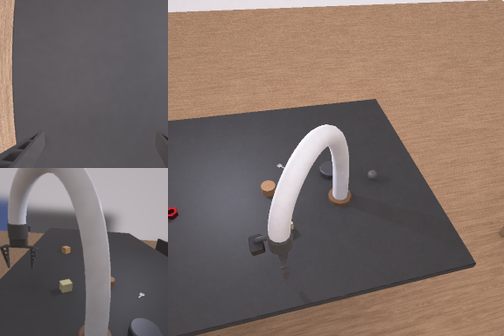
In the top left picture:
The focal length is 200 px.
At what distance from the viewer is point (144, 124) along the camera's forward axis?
0.694 ft

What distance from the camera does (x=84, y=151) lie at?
222mm

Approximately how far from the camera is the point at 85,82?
0.211m

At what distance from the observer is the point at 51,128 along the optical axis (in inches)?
8.71

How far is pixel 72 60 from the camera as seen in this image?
0.686 ft

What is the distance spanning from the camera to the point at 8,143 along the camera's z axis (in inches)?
44.40

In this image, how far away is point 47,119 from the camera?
8.68 inches

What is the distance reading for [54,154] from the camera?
226 millimetres

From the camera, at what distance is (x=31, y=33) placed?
0.209m
